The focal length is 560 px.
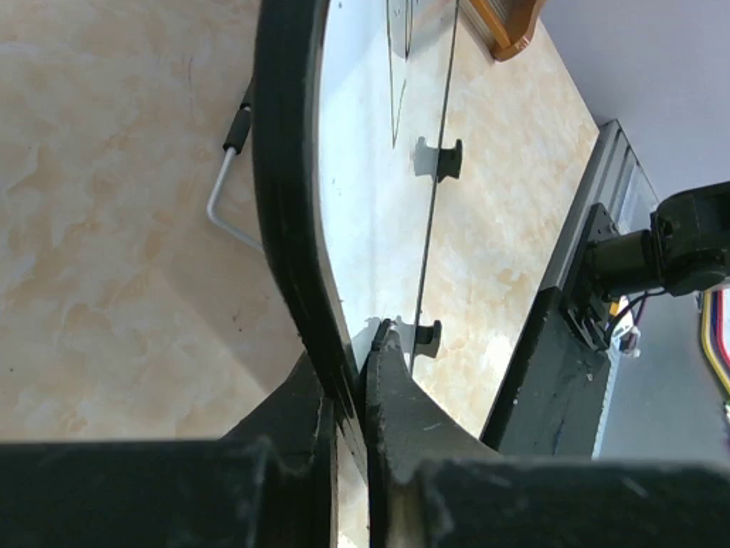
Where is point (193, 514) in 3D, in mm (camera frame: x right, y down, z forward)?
(-10, 14, 32)

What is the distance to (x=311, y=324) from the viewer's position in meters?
0.082

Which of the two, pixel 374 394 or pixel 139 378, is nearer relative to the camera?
pixel 374 394

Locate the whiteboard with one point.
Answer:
(370, 146)

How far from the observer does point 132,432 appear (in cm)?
23.4

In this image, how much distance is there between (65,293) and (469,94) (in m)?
0.410

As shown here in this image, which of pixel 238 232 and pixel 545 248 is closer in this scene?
pixel 238 232

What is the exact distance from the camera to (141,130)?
0.271m

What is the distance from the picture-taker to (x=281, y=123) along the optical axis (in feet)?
0.221

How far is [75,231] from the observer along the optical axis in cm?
23.7

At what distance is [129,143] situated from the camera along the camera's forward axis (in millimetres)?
265

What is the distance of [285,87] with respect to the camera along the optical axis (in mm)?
67

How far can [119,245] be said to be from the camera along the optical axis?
249 mm

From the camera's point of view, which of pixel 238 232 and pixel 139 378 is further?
pixel 238 232

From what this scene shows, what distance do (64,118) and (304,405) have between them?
0.218 m

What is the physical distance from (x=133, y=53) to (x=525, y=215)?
385mm

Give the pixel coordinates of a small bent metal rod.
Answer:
(217, 191)

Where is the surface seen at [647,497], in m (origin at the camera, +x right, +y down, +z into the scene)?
(0.016, 0.013, 0.033)

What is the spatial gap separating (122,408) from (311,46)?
0.211m
